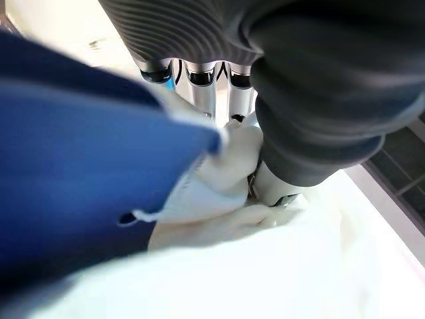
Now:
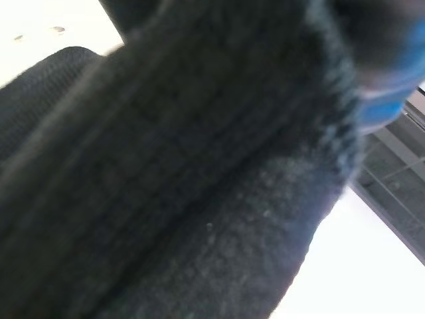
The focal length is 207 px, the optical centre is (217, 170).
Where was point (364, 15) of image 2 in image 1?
on the gripper
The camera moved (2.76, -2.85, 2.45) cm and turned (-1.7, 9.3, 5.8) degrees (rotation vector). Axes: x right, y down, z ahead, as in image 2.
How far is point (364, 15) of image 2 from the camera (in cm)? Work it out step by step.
Match in image 1: it moves with the camera, so can't triangulate
Depth ~ 4.4 cm
